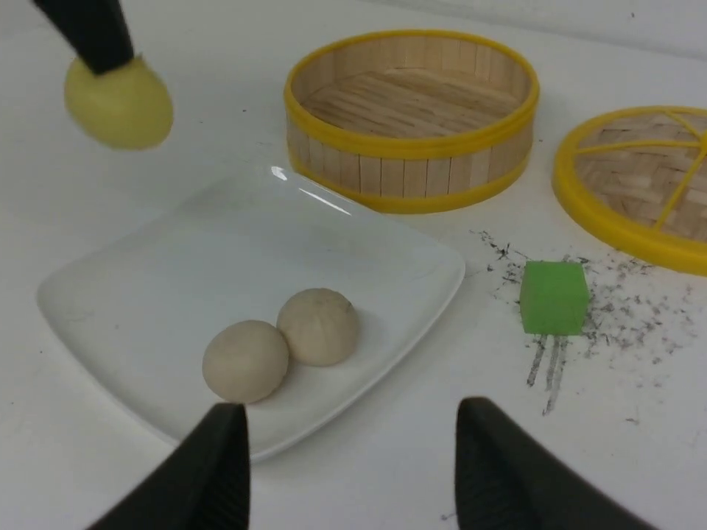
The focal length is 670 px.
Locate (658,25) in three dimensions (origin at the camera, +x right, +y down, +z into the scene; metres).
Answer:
(0.333, -0.262, 0.755)

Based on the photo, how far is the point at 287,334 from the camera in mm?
404

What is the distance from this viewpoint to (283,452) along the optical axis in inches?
14.94

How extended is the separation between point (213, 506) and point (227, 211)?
18.92 inches

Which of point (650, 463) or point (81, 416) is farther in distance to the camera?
point (81, 416)

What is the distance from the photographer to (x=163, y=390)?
412 mm

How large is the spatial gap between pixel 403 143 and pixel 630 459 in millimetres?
271

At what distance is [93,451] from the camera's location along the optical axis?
38.2 centimetres

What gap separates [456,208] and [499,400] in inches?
7.89

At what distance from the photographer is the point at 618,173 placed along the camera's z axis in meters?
0.540

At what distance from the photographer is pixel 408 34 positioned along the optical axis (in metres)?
0.676

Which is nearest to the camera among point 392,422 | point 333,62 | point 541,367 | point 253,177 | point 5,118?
point 392,422

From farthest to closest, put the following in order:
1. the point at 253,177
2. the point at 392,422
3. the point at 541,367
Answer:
the point at 253,177 → the point at 541,367 → the point at 392,422

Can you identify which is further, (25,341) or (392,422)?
(25,341)

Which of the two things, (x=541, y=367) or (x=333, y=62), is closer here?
(x=541, y=367)

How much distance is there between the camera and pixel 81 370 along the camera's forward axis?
1.407 ft

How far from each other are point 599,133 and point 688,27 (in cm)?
25.3

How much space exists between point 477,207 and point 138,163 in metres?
0.317

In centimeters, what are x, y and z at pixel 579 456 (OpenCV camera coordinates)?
(12.4, 10.6, 37.3)

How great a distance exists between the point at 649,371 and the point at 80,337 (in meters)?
0.368

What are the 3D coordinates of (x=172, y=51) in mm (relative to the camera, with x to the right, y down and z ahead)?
(-227, -268, 835)

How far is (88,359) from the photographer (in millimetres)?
433

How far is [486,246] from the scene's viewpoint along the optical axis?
519mm
